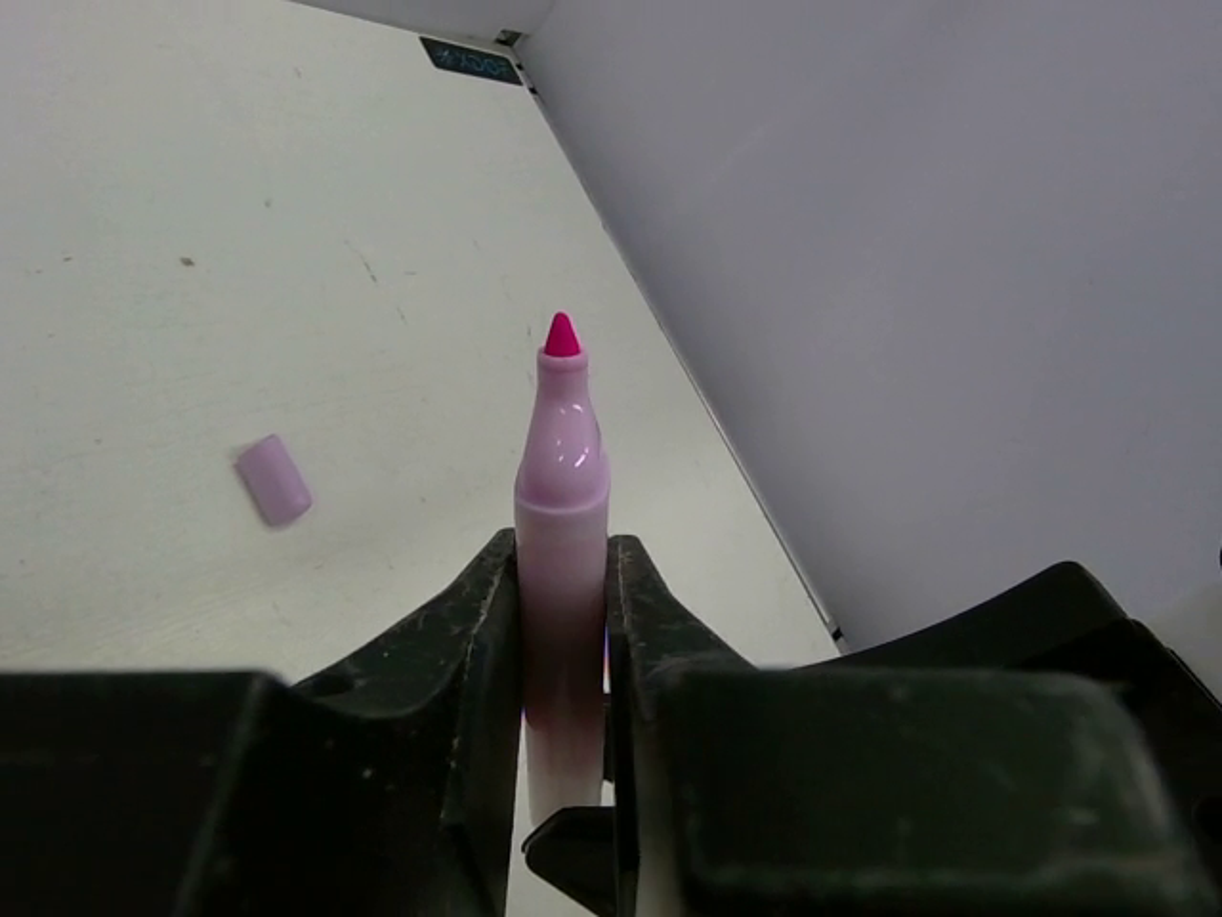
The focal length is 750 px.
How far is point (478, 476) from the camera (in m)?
0.470
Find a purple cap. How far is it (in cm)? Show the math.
Position in the image: (270, 472)
Opposite edges: (254, 445), (293, 518)
Apparent size = sqrt((293 - 254)**2 + (518 - 445)**2) = 83 px
Physical size ~ 4.0 cm
Depth = focal length * physical size / apparent size = 750 * 4.0 / 83 = 36.1 cm
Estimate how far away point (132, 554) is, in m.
0.326
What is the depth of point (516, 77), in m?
0.703
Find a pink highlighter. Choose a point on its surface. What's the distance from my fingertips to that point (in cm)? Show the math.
Where the fingertips would meet: at (569, 550), depth ~ 14.9 cm
Pink highlighter: at (562, 488), depth ~ 10.7 cm
Ahead = object depth - fingertip depth = 10.7 - 14.9 = -4.2 cm
Right of the fingertips ~ 0.0 cm
Down from the fingertips ~ -1.4 cm
Total distance = sqrt(ahead**2 + right**2 + down**2) = sqrt((-4.2)**2 + 0.0**2 + (-1.4)**2) = 4.4 cm
